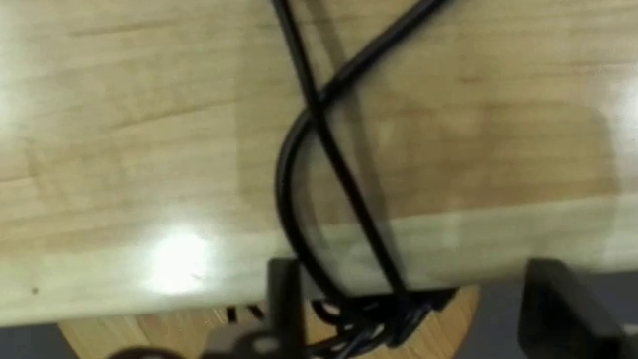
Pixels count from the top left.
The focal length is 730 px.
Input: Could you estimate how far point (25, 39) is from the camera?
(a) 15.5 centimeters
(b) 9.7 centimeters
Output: a
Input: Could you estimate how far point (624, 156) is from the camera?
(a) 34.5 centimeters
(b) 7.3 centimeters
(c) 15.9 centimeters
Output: c
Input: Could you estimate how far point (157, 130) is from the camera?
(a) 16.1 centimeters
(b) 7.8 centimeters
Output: a
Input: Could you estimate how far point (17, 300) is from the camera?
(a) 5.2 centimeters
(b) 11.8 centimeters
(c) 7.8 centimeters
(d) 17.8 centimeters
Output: d
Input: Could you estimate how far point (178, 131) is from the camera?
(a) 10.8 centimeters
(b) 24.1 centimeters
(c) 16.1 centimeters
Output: c
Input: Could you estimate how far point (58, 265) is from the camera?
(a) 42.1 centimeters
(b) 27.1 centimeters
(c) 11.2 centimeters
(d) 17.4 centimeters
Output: d
